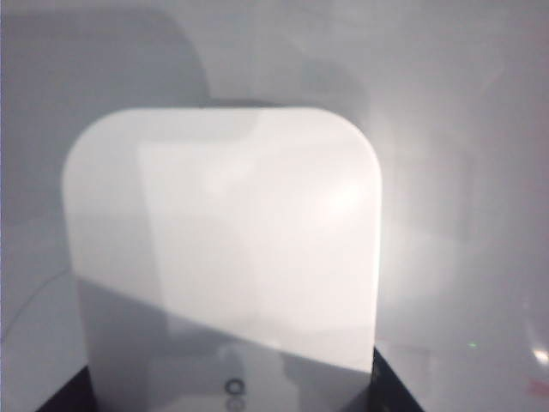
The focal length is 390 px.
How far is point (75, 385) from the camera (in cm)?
8.1
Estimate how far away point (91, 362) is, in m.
0.088
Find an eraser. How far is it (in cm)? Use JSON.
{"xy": [224, 241], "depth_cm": 8.3}
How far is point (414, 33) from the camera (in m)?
0.139
